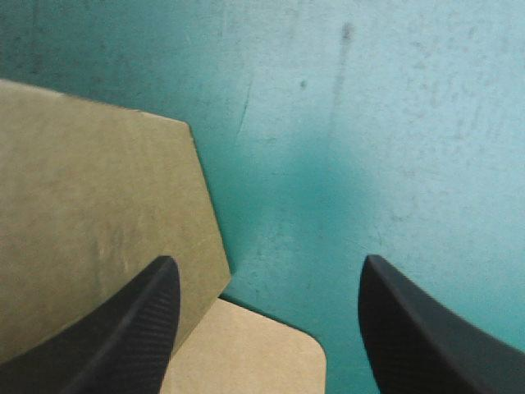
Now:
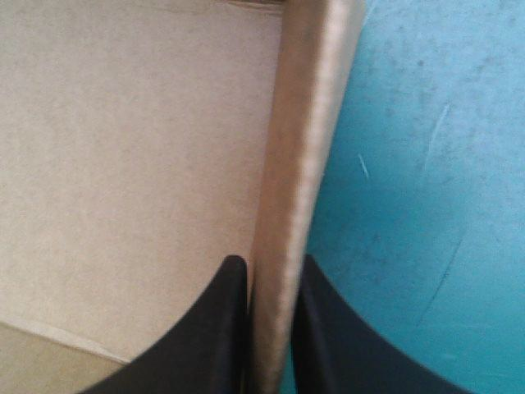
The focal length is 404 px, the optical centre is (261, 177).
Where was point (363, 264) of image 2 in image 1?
[195, 107]
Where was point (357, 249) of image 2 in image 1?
[190, 97]
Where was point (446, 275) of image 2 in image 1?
[246, 107]
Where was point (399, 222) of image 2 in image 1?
[214, 74]
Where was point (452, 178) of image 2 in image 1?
[242, 40]
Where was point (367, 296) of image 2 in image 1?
[199, 129]
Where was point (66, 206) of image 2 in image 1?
out of view
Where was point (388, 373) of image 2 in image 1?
on the gripper
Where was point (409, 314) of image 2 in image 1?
[227, 138]
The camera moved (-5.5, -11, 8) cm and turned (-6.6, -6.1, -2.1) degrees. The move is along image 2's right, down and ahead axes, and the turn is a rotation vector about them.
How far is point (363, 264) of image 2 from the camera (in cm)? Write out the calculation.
Match in image 1: (195, 107)
Lens distortion: small
Corrected for the turn = (195, 107) rotated by (6.6, 6.1, 2.1) degrees = (241, 57)
Disparity in y = 57 − 264 = -207 px
Pixels from centre = 57 − 177 = -120 px
Depth = (focal length × move down − pixels from centre × move ahead) ÷ disparity = (404 × (-11) − (-120) × 8) ÷ (-207) = (-4444 − (-960)) ÷ (-207) = -3484 ÷ (-207) = 16.8 cm
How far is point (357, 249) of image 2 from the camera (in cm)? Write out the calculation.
Match in image 1: (190, 97)
Lens distortion: small
Corrected for the turn = (190, 97) rotated by (6.6, 6.1, 2.1) degrees = (236, 47)
Disparity in y = 47 − 249 = -202 px
Pixels from centre = 47 − 177 = -130 px
Depth = (focal length × move down − pixels from centre × move ahead) ÷ disparity = (404 × (-11) − (-130) × 8) ÷ (-202) = (-4444 − (-1040)) ÷ (-202) = -3404 ÷ (-202) = 16.9 cm
